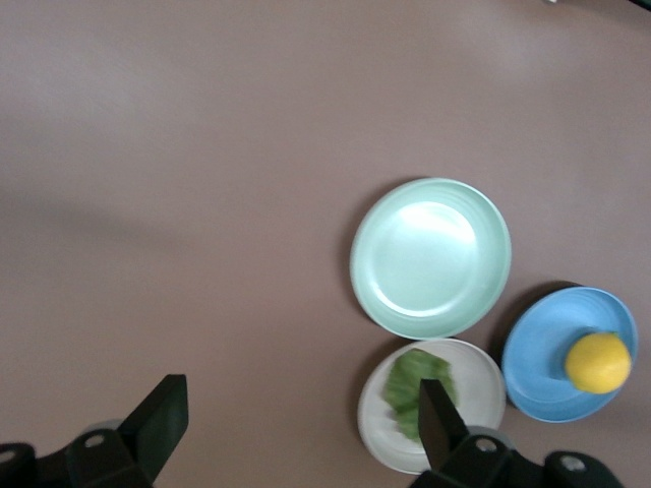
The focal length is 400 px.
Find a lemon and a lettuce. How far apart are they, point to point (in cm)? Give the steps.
Lemon: at (597, 362), depth ~ 49.5 cm
Lettuce: at (410, 377), depth ~ 49.9 cm
Gap in the image plane ~ 23.8 cm
Depth gap = 49.9 - 49.5 = 0.4 cm
Total distance = sqrt(gap in the image plane**2 + depth gap**2) = sqrt(23.8**2 + 0.4**2) = 23.8 cm
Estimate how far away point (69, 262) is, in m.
0.436
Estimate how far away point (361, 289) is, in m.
0.466
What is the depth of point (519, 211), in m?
0.501
